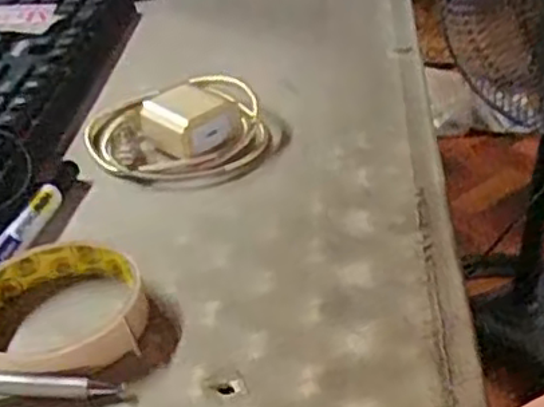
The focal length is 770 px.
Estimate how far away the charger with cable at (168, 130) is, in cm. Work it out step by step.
Opposite edges: (93, 160), (258, 100)
Actual size ≈ 10.9 cm
Size in the image = √((258 - 93)² + (160 - 100)²) = 176 px
Distance from the camera = focal length · actual size / size in the image = 770 · 10.9 / 176 = 47.7 cm
